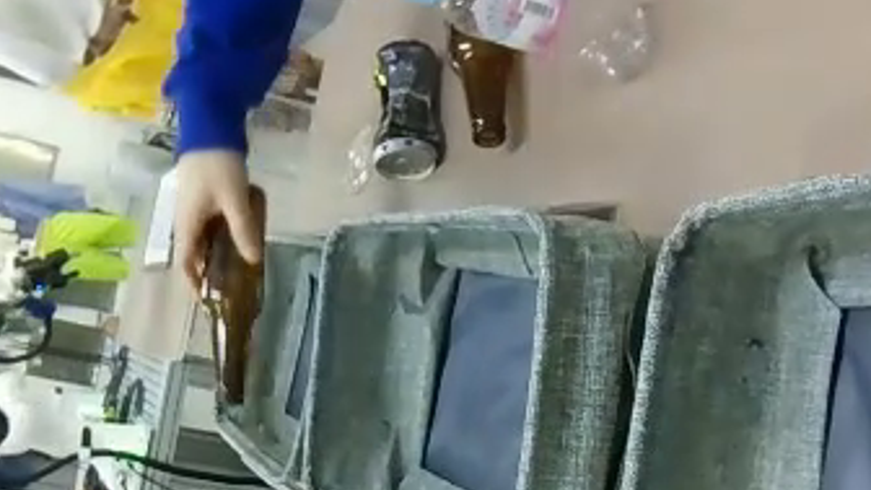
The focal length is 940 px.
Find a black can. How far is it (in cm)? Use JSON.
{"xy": [410, 149], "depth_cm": 81.4}
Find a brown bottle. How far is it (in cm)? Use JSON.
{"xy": [486, 110], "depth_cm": 70.5}
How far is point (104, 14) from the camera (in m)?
2.45
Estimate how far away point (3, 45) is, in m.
2.34
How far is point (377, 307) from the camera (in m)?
0.75
